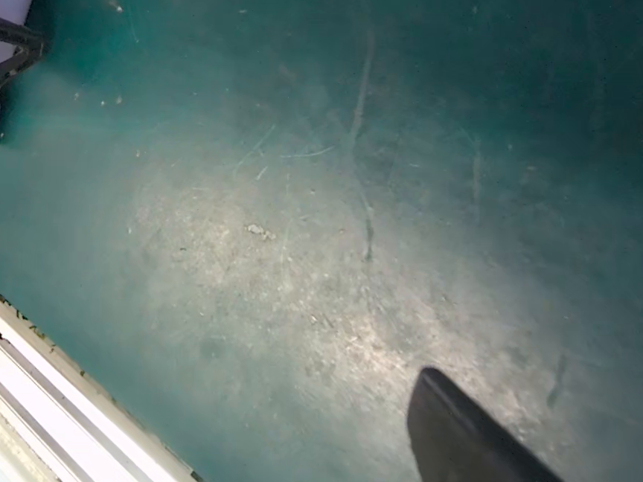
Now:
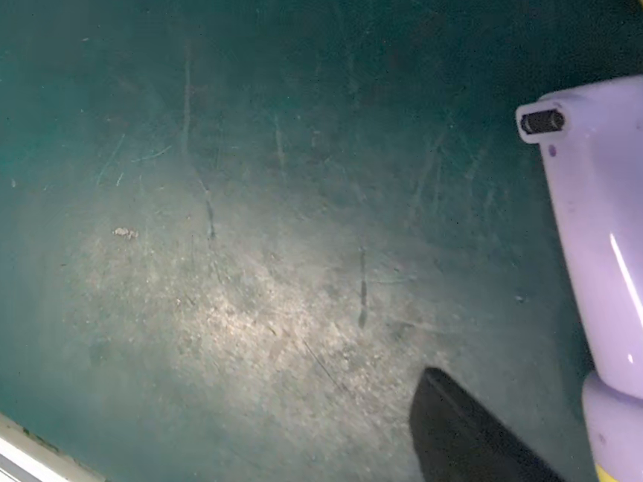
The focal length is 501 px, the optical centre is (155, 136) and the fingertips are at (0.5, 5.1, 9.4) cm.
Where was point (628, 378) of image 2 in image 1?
out of view
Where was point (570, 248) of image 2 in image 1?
out of view
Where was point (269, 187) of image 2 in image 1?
[453, 220]
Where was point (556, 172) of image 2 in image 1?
out of view
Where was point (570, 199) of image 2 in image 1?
out of view
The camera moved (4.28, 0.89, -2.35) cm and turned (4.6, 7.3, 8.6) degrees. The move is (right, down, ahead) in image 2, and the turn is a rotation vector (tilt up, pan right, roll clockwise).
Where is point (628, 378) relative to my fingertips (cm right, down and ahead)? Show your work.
Match in image 1: out of view, so can't triangulate
Depth by eye ≈ 14.8 cm
Right of the camera ≈ 14.0 cm
Down from the camera ≈ 6.7 cm
From the fingertips = (right, down, depth) - fingertips = (14.0, 6.7, 14.8) - (0.5, 5.1, 9.4) = (13.5, 1.6, 5.4) cm
Between the fingers? no
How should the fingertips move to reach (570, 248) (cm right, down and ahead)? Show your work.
Match in image 1: out of view, so can't triangulate
Depth by eye ≈ 15.9 cm
Right of the camera ≈ 13.2 cm
Down from the camera ≈ 3.3 cm
From the fingertips = (right, down, depth) - fingertips = (13.2, 3.3, 15.9) - (0.5, 5.1, 9.4) = (12.7, -1.8, 6.5) cm
Between the fingers? no
